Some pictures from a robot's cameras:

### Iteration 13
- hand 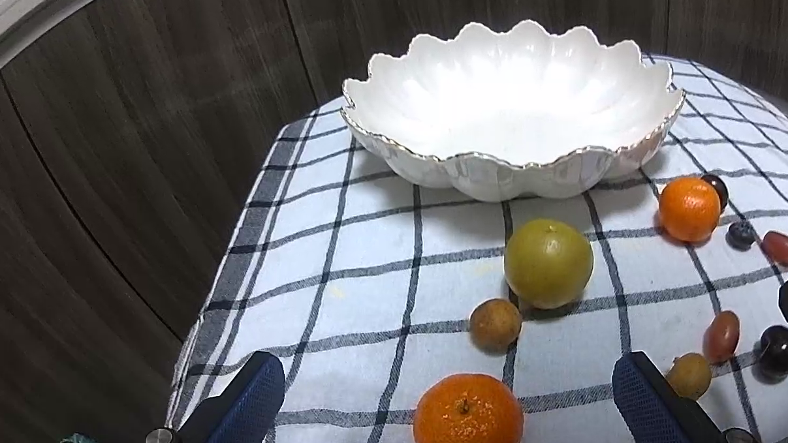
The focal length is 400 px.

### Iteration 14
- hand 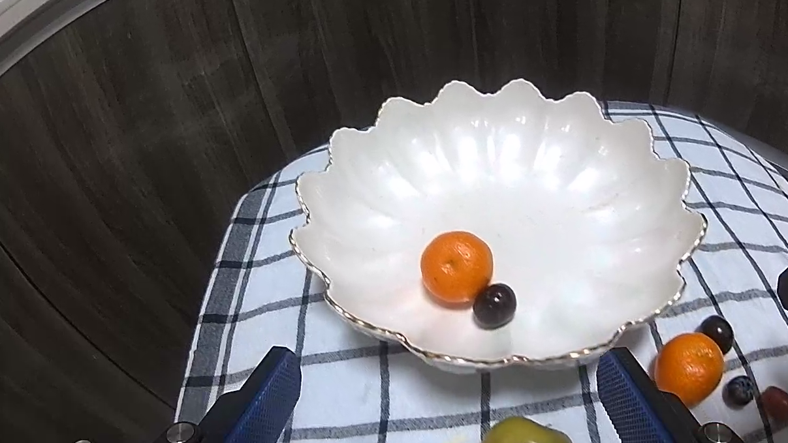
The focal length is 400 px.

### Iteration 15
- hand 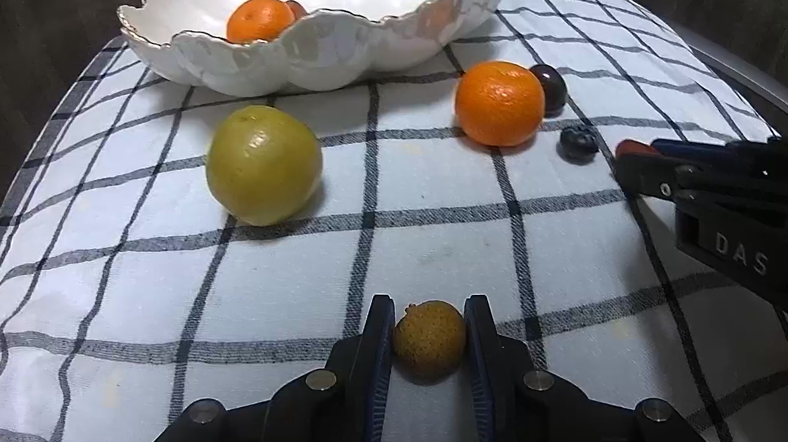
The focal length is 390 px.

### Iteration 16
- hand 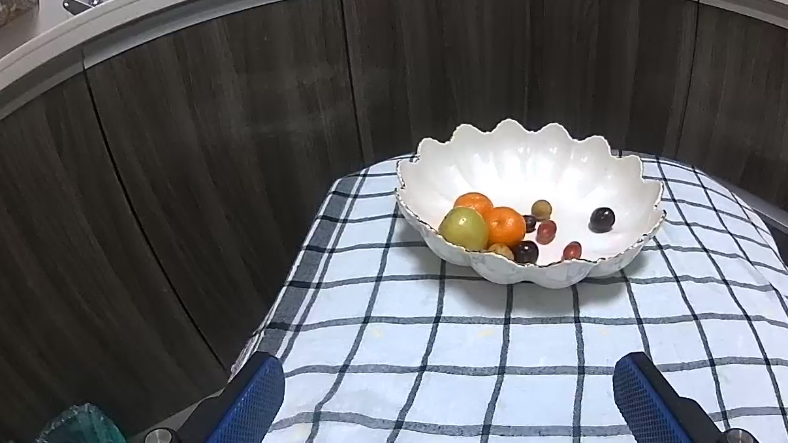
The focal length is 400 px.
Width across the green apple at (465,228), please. about 4.5 centimeters
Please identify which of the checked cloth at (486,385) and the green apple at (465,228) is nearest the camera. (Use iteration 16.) the checked cloth
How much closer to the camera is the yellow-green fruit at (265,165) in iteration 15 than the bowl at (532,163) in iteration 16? 37.6 centimeters
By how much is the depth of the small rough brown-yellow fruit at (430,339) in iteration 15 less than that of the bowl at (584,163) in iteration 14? 23.3 centimeters
